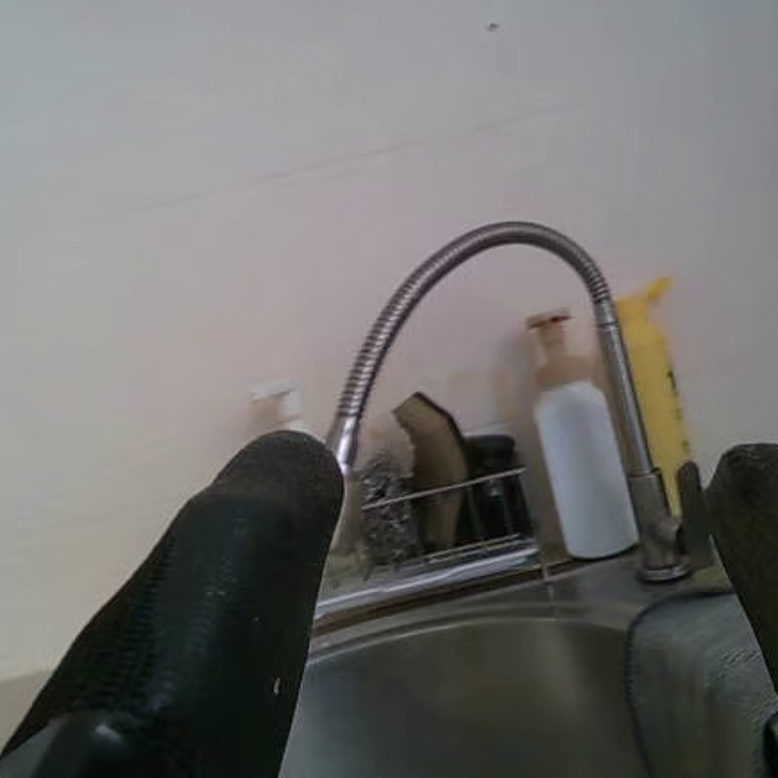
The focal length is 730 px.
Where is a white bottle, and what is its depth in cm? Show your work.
Pixel: (573, 417)
Edge pixels: (547, 314), (606, 556)
Size in the image = √((606 − 547)² + (556 − 314)²) = 249 px
True size ≈ 18.7 cm
Distance from the camera = focal length × true size / size in the image = 730 × 18.7 / 249 = 54.8 cm
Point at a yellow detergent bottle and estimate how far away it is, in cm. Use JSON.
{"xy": [648, 347], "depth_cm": 56.6}
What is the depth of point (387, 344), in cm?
40.0
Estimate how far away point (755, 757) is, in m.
0.309
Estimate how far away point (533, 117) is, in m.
0.600
